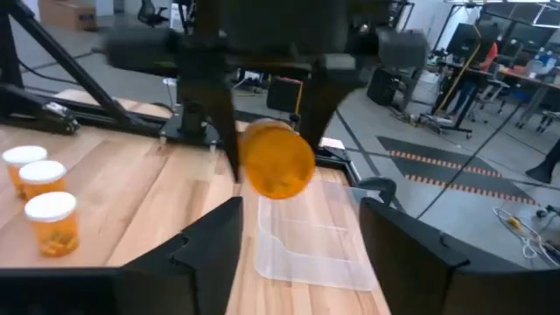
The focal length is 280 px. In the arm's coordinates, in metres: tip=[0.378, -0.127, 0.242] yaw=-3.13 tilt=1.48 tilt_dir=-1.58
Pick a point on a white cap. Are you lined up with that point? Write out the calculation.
White cap: at (51, 206)
Where the gripper would land if it went straight down: below the picture
Gap right in the picture ~ -0.228 m
Gap up in the picture ~ 0.169 m
Picture right, in the arm's axes = (cos(yaw), sin(yaw)) = (cos(-3.13), sin(-3.13)) = (-1.000, -0.012)
Picture up, in the arm's axes = (-sin(yaw), cos(yaw)) = (0.012, -1.000)
Move = gap right * picture right + gap up * picture up = -0.228 * (-1.000, -0.012) + 0.169 * (0.012, -1.000) = (0.230, -0.166) m
New position = tip + move = (0.378, -0.127) + (0.230, -0.166) = (0.608, -0.293) m
Length of the move = sqrt(0.230**2 + (-0.166)**2) = 0.284 m
Lined up (within 0.02 m)? 0.284 >= 0.02, so no
